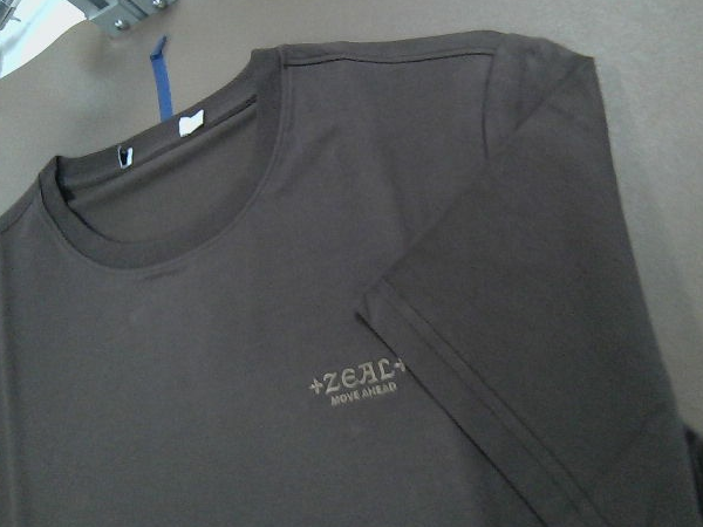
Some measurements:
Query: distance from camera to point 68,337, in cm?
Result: 35.3 cm.
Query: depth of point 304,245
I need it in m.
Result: 0.301 m.
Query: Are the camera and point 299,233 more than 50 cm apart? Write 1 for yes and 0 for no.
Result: 0
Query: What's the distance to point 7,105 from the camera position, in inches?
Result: 16.7 in.
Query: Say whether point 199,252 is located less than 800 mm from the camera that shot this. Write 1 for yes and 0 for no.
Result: 1
